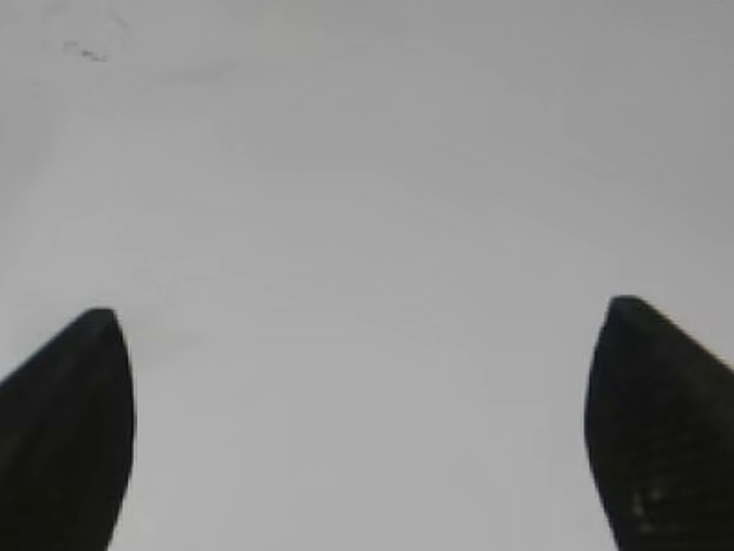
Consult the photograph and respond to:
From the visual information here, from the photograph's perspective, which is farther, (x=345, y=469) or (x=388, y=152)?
(x=388, y=152)

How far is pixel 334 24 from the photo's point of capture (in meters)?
0.45

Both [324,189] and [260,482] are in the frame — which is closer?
[260,482]

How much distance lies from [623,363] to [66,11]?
0.41 m

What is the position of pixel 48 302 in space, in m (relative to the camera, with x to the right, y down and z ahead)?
(-0.126, 0.010, 0.360)

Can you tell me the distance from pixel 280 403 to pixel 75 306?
3.62 inches

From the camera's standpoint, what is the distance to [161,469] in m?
0.33

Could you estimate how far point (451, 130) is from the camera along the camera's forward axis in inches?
16.42

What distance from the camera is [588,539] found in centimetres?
31.9

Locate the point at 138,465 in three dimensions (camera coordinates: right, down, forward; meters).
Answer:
(-0.081, 0.067, 0.327)

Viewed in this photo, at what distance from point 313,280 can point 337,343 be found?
0.099ft

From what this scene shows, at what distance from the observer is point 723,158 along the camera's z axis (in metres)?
0.41

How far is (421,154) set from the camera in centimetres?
40.9

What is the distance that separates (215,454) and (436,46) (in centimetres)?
23.3

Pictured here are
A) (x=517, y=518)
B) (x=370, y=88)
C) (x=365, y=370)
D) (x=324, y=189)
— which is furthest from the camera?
(x=370, y=88)

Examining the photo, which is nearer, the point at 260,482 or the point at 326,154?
the point at 260,482

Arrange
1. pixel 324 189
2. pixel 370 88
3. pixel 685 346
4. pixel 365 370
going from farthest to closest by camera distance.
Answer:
pixel 370 88
pixel 324 189
pixel 365 370
pixel 685 346

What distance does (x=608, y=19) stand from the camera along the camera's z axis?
1.520 feet

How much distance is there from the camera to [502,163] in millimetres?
407

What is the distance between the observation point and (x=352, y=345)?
0.35 metres

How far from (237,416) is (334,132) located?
14.4 cm

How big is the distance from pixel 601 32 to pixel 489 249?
0.508ft

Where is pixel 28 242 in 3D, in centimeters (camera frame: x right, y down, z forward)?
(-14.0, -1.4, 37.4)
